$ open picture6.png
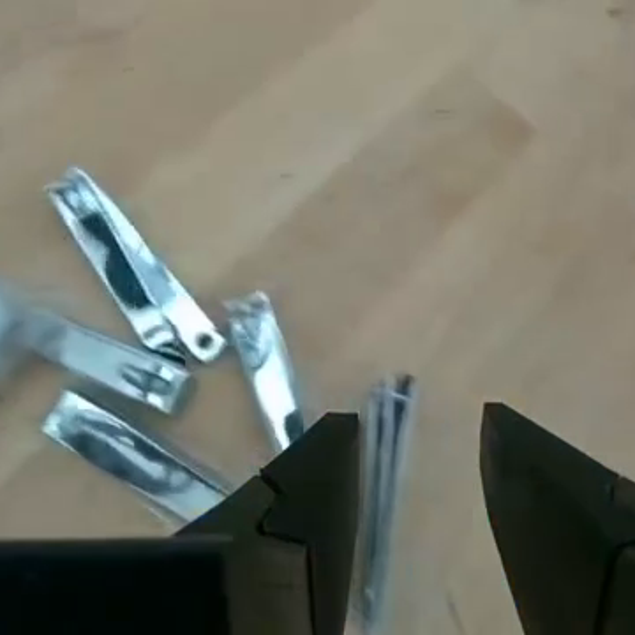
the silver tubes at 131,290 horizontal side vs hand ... Left
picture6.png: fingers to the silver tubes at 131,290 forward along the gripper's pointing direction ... 88 mm
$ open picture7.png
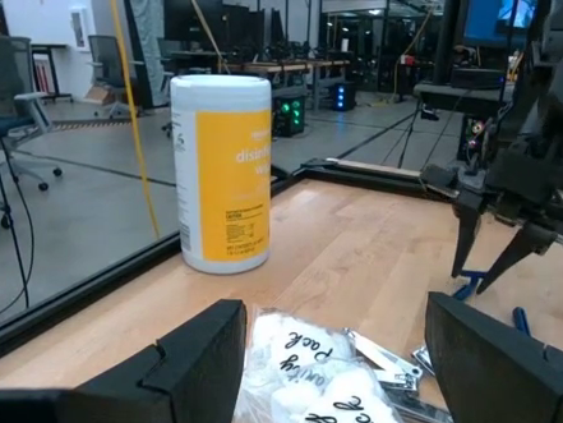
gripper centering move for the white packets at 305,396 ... 5 mm to the left; 123 mm down
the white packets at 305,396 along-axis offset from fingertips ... 105 mm
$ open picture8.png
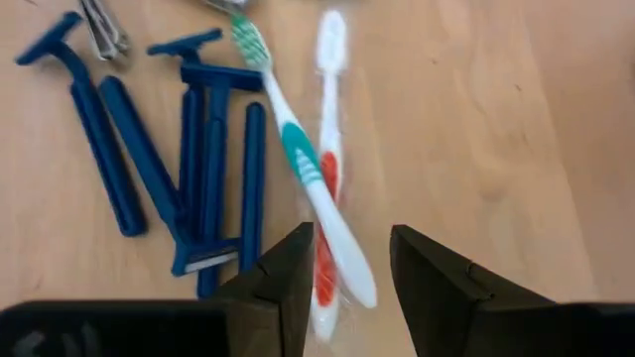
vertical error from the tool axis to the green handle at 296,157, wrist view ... 12 mm up
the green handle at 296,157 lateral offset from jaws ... 21 mm to the left
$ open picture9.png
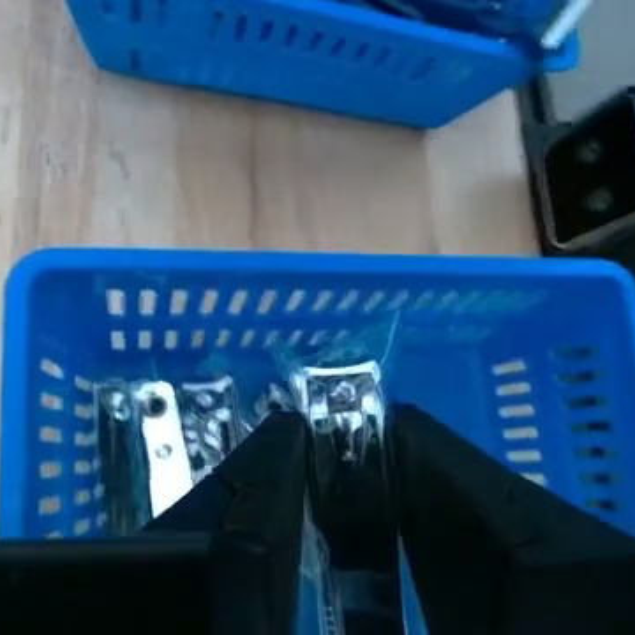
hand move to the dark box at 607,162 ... 94 mm to the right; 41 mm up; 100 mm forward
